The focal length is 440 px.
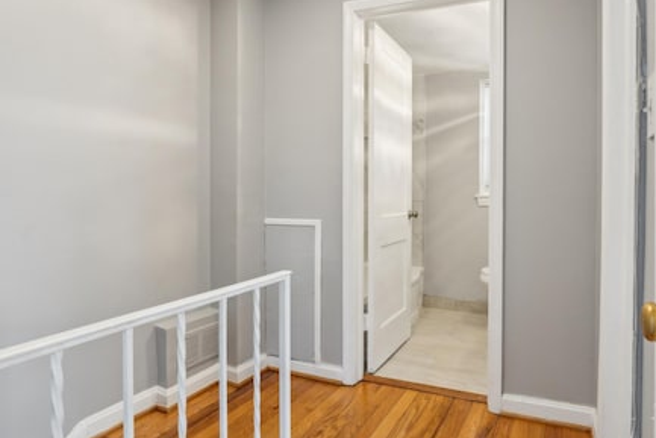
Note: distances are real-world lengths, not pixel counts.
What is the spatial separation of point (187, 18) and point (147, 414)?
2014mm

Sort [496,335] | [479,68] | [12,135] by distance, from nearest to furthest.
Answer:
[12,135] → [496,335] → [479,68]

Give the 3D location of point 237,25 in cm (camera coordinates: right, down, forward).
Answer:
(-49, -108, 244)

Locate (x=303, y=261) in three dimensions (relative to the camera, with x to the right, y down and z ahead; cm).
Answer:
(-13, 24, 258)

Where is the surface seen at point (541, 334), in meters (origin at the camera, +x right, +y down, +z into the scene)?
(1.00, 0.53, 1.98)

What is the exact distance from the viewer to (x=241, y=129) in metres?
2.48

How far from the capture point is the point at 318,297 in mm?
2558

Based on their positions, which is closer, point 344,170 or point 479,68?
point 344,170

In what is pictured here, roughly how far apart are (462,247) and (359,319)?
1892 millimetres

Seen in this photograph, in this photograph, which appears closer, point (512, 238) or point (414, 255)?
point (512, 238)

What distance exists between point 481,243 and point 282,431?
2.92 m

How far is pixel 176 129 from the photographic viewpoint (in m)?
2.37

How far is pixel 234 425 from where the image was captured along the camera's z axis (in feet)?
6.99

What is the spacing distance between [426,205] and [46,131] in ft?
10.2

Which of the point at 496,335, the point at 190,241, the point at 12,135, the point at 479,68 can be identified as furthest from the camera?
the point at 479,68

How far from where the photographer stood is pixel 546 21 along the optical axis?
1.88 meters

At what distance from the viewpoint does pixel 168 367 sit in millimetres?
2295

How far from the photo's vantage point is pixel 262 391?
2437 mm

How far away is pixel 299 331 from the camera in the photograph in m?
2.62

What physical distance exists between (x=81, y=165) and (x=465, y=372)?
7.39 ft

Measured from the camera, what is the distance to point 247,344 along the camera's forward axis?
260cm

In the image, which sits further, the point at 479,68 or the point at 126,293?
the point at 479,68

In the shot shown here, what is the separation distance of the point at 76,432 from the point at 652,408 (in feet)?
6.82
